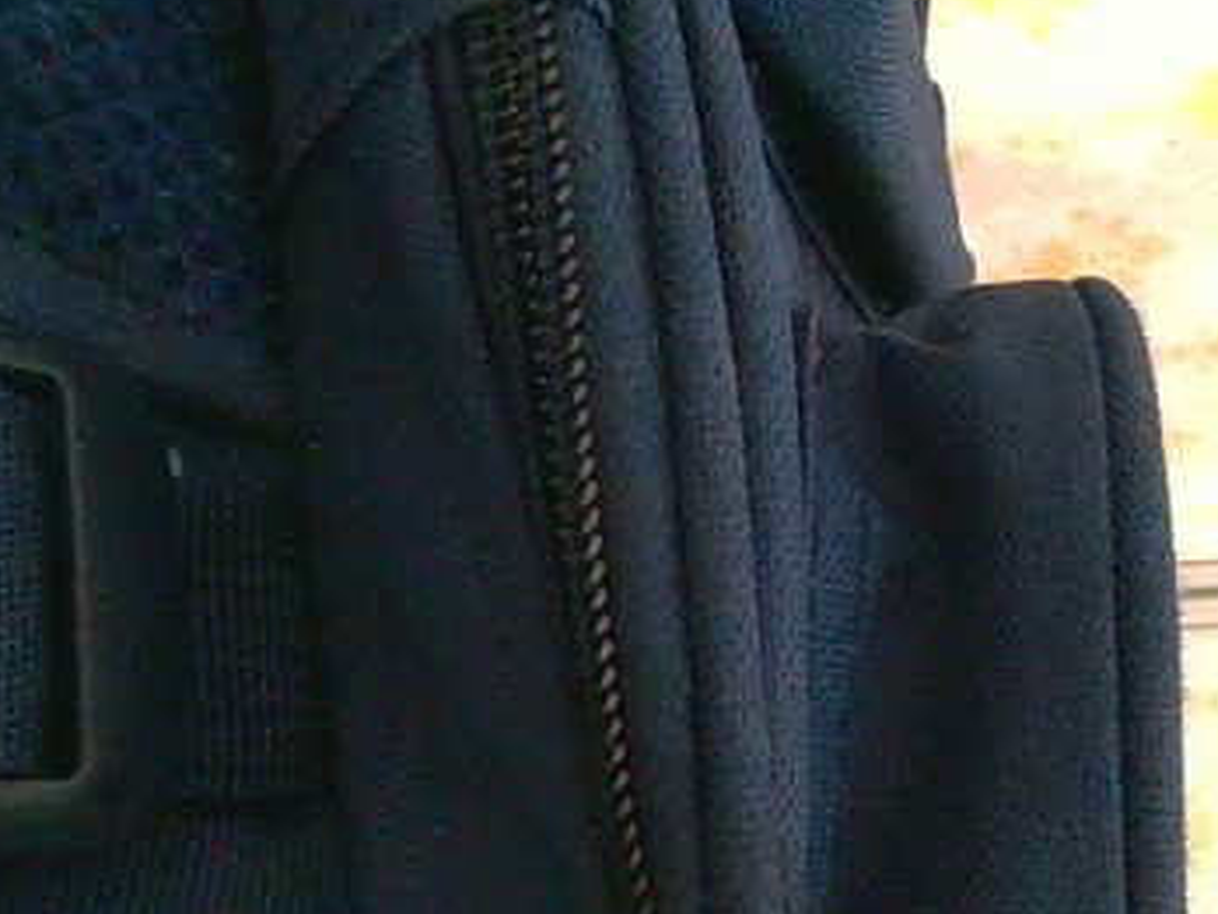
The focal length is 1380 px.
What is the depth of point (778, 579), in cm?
9.0
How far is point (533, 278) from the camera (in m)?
0.089
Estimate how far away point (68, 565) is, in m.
0.098
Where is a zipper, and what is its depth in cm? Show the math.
Location: (509, 40)
Endpoints: (504, 1), (614, 881)
Span in pixels = √((614 − 504)² + (881 − 1)²) = 887 px
Real span ≈ 5.8 cm
Depth = focal length × real span / span in pixels = 1380 × 5.8 / 887 = 9.0 cm
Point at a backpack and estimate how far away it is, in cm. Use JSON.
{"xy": [393, 565], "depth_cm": 10.6}
